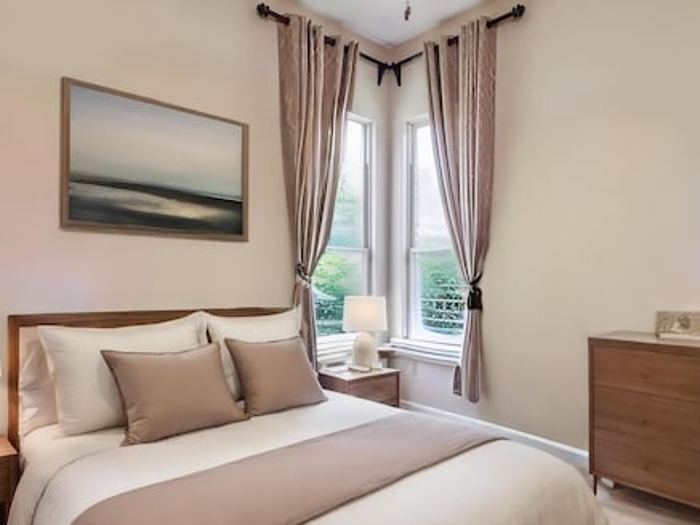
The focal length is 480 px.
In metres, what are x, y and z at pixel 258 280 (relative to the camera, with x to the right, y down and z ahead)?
(-0.63, 0.13, 3.44)

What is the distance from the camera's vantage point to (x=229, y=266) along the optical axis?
3.30m

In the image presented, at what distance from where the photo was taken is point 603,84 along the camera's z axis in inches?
118

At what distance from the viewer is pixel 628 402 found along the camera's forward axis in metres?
2.45

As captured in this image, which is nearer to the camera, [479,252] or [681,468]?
[681,468]

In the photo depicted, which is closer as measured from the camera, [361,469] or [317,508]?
[317,508]

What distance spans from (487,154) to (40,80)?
275 centimetres

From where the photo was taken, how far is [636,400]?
2420 millimetres

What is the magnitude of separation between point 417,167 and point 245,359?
2473mm

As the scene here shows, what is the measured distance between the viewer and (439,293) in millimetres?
4091

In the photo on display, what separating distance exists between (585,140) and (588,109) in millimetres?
194

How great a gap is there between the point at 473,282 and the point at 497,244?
1.13 ft

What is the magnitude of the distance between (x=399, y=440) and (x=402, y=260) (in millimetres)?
2540

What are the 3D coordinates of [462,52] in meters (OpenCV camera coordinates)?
(0.86, -1.59, 3.65)

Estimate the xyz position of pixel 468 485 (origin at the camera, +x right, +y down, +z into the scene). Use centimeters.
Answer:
(38, 72, 150)

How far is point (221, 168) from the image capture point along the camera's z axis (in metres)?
3.25

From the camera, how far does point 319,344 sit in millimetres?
3890

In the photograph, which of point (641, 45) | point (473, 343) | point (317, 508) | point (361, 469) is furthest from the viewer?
point (473, 343)

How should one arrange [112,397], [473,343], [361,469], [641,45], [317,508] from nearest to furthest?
1. [317,508]
2. [361,469]
3. [112,397]
4. [641,45]
5. [473,343]

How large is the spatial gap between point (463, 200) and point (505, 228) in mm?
385

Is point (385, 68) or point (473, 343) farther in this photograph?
point (385, 68)

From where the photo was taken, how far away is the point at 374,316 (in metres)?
3.48

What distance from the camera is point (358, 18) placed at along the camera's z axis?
387cm
